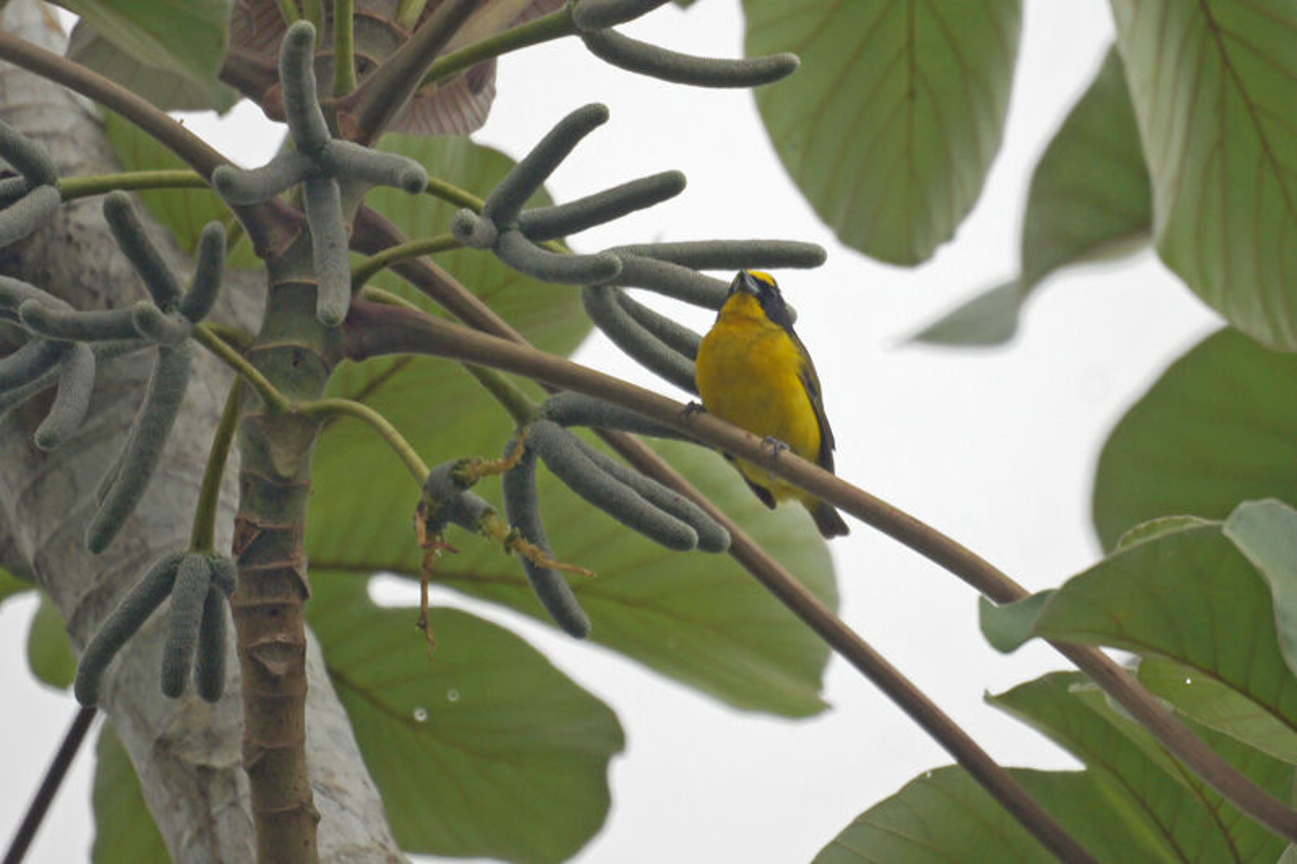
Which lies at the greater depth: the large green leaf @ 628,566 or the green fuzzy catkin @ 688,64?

the large green leaf

